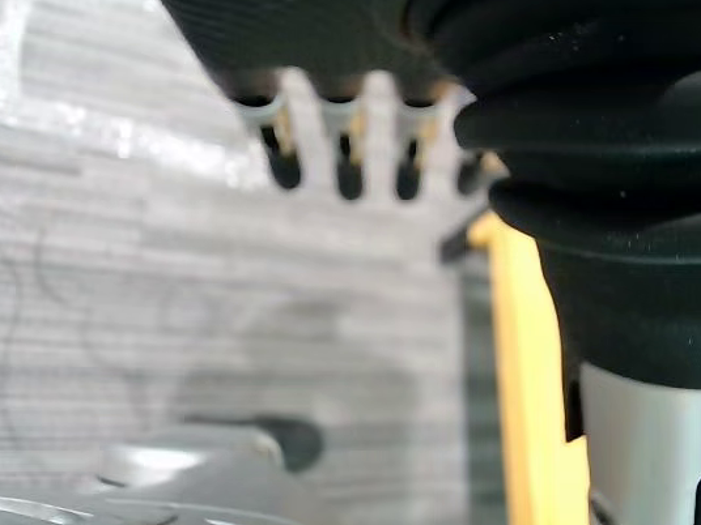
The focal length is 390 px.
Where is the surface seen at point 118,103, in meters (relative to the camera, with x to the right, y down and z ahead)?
(-0.339, -0.232, 0.608)

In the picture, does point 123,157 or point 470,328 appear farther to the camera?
point 470,328

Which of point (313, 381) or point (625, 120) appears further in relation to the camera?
point (313, 381)

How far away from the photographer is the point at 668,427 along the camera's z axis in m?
0.067

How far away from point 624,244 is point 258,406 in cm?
52.9

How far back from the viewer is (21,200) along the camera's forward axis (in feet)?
1.705

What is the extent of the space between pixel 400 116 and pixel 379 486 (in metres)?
0.529

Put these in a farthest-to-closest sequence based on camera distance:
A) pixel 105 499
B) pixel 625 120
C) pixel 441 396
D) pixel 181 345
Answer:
pixel 441 396 → pixel 181 345 → pixel 105 499 → pixel 625 120

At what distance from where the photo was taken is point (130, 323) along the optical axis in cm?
51.2

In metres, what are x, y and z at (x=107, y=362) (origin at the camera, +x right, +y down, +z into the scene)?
(-0.292, 0.122, 0.490)

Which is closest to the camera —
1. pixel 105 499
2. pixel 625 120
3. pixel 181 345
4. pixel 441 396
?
pixel 625 120

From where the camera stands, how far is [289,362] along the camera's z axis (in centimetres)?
55.6

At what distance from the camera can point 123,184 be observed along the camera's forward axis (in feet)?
1.866

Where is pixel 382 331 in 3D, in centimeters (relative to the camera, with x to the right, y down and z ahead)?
(5.2, 10.8, 61.6)

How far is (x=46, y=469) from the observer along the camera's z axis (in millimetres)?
438

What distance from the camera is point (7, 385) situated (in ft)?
1.486

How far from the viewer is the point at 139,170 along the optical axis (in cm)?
58.3

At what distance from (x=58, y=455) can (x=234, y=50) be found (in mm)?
527

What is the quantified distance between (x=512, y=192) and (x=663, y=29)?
0.035 metres

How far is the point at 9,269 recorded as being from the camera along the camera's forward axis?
19.33 inches

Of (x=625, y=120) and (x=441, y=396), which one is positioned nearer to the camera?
(x=625, y=120)

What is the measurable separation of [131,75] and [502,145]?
71.7cm

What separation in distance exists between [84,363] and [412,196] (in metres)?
0.477
